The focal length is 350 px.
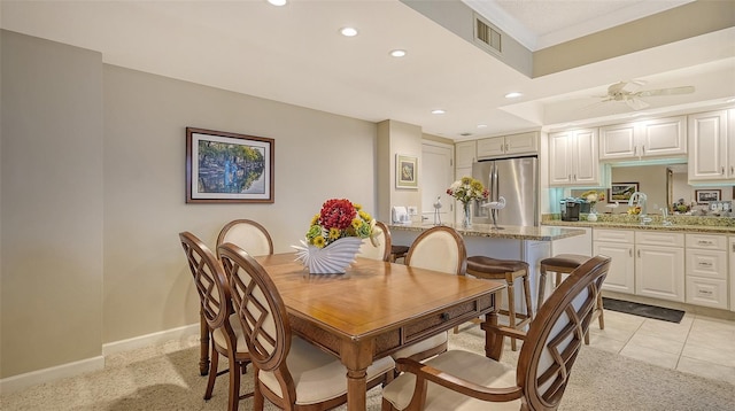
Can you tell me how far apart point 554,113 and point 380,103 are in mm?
2466

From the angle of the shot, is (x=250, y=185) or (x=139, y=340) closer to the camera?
(x=139, y=340)

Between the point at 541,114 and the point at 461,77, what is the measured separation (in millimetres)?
2352

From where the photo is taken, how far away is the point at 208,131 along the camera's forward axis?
3.05 meters

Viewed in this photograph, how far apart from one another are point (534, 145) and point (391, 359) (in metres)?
4.19

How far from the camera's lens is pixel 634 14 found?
2.33m

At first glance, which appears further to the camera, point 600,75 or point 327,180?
point 327,180

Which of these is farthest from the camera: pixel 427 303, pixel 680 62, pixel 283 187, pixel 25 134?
pixel 283 187

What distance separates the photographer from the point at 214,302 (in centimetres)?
176

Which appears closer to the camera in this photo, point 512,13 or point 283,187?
point 512,13

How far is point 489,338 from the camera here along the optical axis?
1.59 meters

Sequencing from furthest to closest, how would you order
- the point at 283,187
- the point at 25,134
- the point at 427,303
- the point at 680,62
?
1. the point at 283,187
2. the point at 680,62
3. the point at 25,134
4. the point at 427,303

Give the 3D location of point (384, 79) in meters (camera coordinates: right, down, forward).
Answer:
(0.14, -1.05, 2.91)

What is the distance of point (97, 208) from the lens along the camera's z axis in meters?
2.38

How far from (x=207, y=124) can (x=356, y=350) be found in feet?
8.79

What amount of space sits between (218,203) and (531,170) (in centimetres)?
396

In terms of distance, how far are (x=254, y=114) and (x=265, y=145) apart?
31cm

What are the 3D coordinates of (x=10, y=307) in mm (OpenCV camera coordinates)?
(-2151, 613, 2111)

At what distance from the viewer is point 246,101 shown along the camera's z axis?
3.33 meters

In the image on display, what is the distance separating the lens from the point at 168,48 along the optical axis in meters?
2.36

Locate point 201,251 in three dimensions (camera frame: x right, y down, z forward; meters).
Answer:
(-0.77, 0.22, 1.63)

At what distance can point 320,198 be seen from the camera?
12.9ft

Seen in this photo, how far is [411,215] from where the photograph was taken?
4605 millimetres
